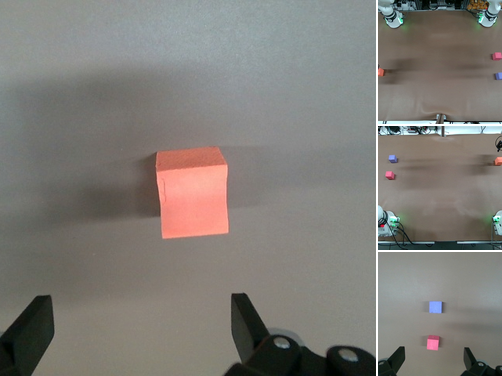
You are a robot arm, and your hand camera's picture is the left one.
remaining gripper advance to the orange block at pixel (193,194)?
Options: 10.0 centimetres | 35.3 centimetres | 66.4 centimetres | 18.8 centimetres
10.0 centimetres

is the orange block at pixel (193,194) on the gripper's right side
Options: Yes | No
Yes

